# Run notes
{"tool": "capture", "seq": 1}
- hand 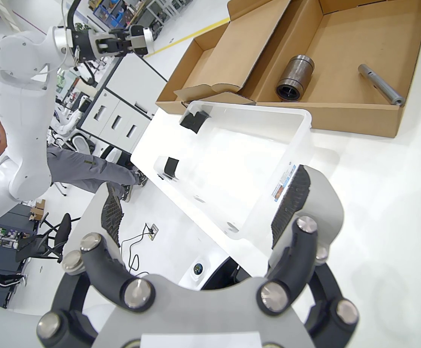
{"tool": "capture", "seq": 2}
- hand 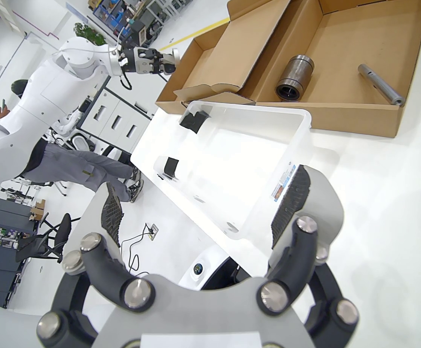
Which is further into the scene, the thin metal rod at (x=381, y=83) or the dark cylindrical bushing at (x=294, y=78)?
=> Comparing how far the thin metal rod at (x=381, y=83) and the dark cylindrical bushing at (x=294, y=78) are from the camera, the farther is the dark cylindrical bushing.
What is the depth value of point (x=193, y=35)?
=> In this image, the depth of point (x=193, y=35) is roughly 291.3 cm.
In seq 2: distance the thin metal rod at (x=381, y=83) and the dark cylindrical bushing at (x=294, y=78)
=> As the crow flies, the thin metal rod at (x=381, y=83) to the dark cylindrical bushing at (x=294, y=78) is 14.2 cm.
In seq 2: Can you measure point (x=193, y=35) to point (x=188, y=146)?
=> Point (x=193, y=35) and point (x=188, y=146) are 327.9 cm apart.
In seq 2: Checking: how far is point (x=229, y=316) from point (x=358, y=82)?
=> As the crow flies, point (x=229, y=316) to point (x=358, y=82) is 40.6 cm.
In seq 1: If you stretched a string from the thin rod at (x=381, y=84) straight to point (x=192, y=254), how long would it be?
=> distance from the thin rod at (x=381, y=84) to point (x=192, y=254) is roughly 142.9 cm
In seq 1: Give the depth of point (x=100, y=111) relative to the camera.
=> The estimated depth of point (x=100, y=111) from the camera is 135.2 cm.
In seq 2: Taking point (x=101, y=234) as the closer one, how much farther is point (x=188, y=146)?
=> The depth of point (x=188, y=146) exceeds that of point (x=101, y=234) by 47.3 cm.
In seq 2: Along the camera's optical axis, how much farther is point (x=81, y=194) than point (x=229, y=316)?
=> From the camera, point (x=81, y=194) is more distant than point (x=229, y=316) by 327.1 cm.
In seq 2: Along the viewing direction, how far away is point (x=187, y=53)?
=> The distance between the lens and point (x=187, y=53) is 70.4 cm.
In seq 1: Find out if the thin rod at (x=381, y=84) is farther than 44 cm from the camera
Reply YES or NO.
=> NO
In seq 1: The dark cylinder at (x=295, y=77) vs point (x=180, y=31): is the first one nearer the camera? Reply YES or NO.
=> YES
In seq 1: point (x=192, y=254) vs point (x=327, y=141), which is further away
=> When point (x=192, y=254) and point (x=327, y=141) are compared by camera distance, the farther is point (x=192, y=254).
